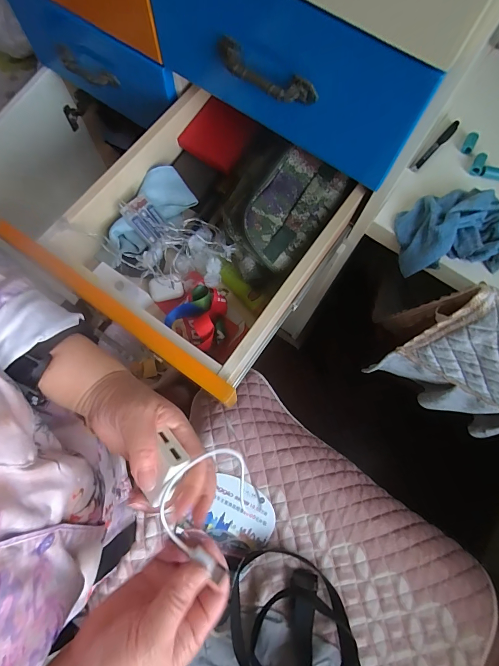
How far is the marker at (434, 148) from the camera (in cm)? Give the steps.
Edges: (459, 121), (412, 171)
Physical size across the view ≈ 12.1 cm
Size in the image = √((459 - 412)² + (171 - 121)²) = 69 px
Focal length ≈ 340 px
Distance from the camera = focal length × physical size / size in the image = 340 × 12.1 / 69 = 59.6 cm
